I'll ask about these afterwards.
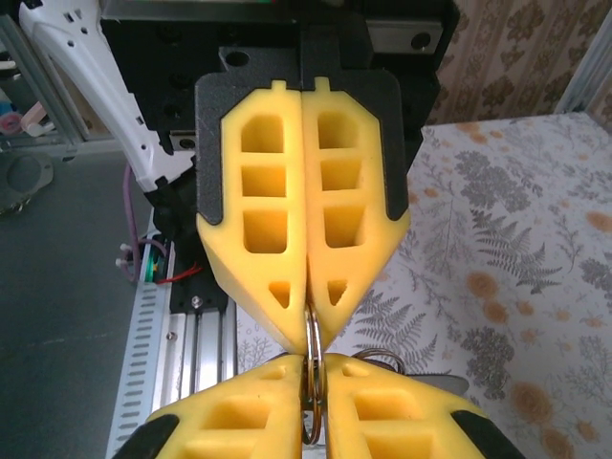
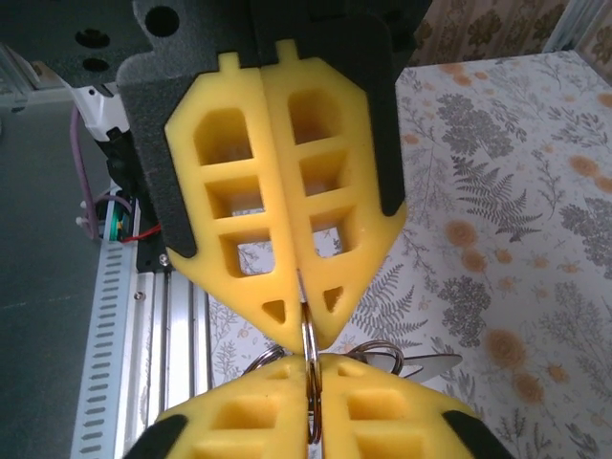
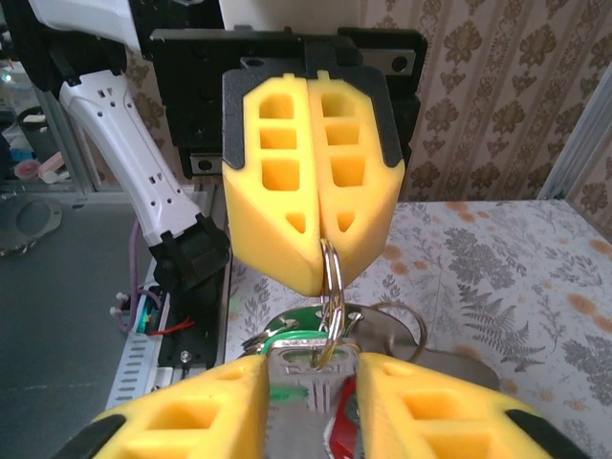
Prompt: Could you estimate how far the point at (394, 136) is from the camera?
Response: around 109 mm

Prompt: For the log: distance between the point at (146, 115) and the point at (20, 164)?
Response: around 328 mm

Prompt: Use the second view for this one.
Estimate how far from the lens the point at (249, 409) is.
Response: around 71 mm

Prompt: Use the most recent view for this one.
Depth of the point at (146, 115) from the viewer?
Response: around 677 mm

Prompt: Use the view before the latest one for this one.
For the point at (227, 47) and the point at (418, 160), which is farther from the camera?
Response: the point at (418, 160)

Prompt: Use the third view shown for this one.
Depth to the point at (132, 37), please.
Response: around 268 mm

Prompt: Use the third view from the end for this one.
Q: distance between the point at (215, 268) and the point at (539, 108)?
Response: around 942 mm

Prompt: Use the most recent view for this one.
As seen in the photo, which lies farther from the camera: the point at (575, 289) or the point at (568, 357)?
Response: the point at (575, 289)

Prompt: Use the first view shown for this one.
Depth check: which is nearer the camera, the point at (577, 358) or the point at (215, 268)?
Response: the point at (215, 268)

